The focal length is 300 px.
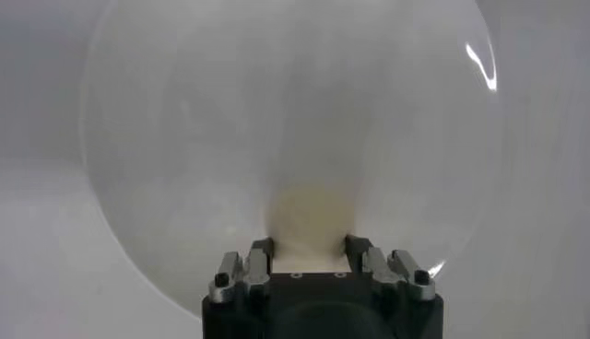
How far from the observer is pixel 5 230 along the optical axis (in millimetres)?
203

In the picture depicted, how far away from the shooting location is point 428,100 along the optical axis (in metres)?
0.25

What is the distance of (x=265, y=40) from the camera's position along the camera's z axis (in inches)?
8.55

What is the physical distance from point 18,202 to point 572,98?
1.561 ft

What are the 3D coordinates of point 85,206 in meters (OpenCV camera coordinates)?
(-0.150, 0.022, 0.212)

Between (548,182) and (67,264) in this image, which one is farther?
(548,182)

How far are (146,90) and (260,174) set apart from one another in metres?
0.10

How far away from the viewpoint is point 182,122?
0.21m

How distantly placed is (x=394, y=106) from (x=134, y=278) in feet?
0.80

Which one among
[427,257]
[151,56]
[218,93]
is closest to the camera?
[151,56]

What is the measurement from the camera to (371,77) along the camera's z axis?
0.24 metres

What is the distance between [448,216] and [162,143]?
0.24m

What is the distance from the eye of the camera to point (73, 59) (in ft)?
0.65

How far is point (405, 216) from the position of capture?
0.860 feet

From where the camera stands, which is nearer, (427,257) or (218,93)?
(218,93)

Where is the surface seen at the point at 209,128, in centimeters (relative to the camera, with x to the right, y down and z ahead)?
(-6.3, -3.3, 21.7)

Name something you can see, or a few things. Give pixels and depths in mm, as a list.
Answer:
- plate [277, 111]: 228 mm

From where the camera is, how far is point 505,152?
0.938ft
